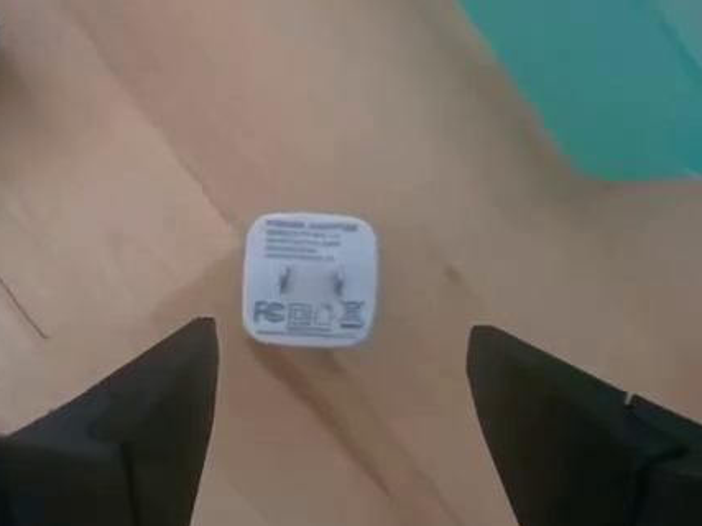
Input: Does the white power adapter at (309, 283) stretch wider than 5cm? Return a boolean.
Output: false
